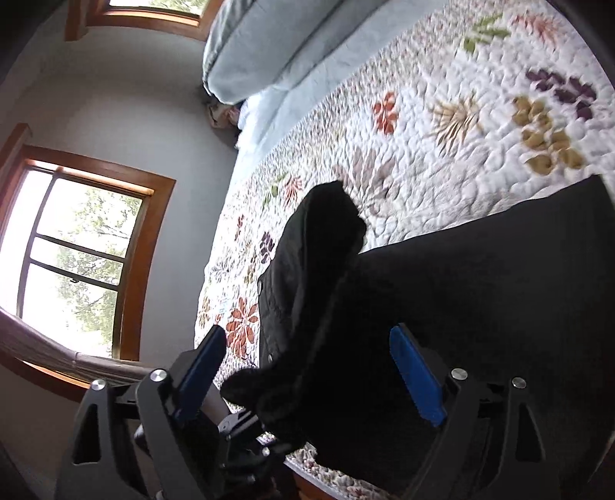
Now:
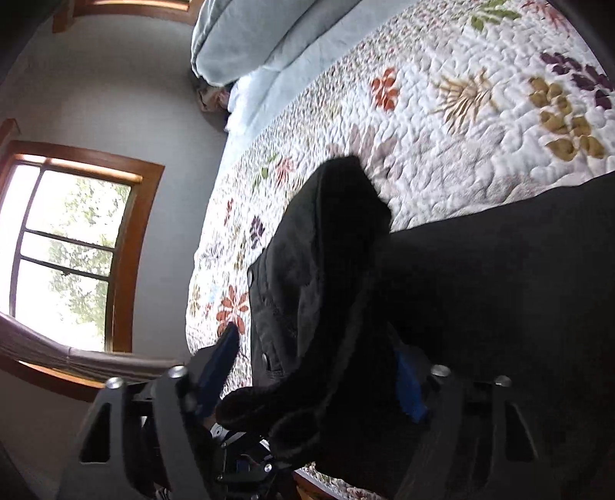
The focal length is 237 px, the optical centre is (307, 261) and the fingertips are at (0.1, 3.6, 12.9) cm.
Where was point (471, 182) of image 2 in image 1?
[458, 200]
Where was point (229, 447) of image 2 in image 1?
[234, 438]
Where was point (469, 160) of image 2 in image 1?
[456, 180]
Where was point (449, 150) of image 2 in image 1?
[440, 172]
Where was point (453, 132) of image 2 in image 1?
[444, 154]
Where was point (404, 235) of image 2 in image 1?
[394, 250]
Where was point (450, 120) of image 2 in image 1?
[441, 143]
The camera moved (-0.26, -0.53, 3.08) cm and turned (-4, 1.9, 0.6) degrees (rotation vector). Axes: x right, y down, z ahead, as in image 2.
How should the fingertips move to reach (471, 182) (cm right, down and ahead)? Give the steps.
Same point in image 1: (458, 200)
Lens distortion: too large to triangulate
Depth ≈ 16.2 cm
Right of the camera ≈ 14.4 cm
Down from the camera ≈ -6.9 cm
Offset = (right, down, depth) - fingertips = (14.4, -6.9, 16.2) - (0.1, 3.6, 12.9) = (14.3, -10.5, 3.3) cm
Between the fingers? no
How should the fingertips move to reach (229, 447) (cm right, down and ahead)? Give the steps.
Same point in image 1: (234, 438)
Lens distortion: too large to triangulate
Depth ≈ 16.9 cm
Right of the camera ≈ -7.7 cm
Down from the camera ≈ 18.3 cm
Offset = (right, down, depth) - fingertips = (-7.7, 18.3, 16.9) - (0.1, 3.6, 12.9) = (-7.8, 14.7, 4.0) cm
Between the fingers? no
